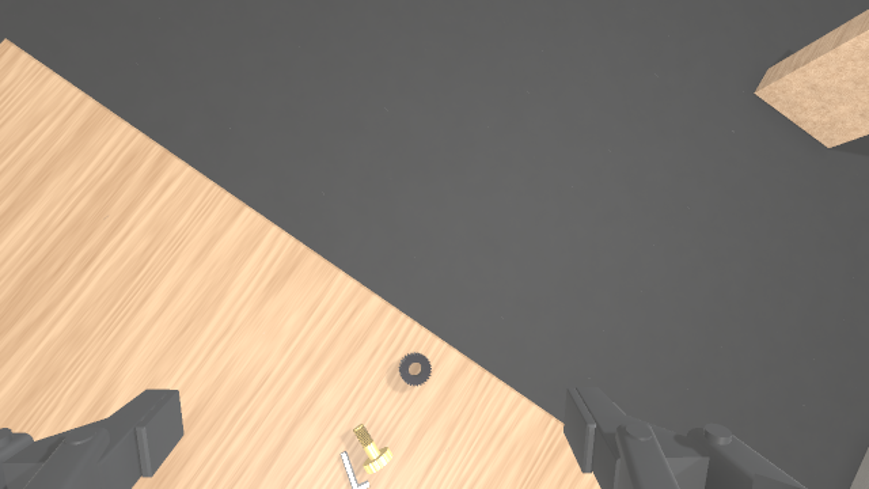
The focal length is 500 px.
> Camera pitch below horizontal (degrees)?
79°
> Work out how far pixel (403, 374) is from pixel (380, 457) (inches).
2.5 inches
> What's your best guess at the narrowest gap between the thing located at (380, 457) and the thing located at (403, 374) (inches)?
1.8 inches
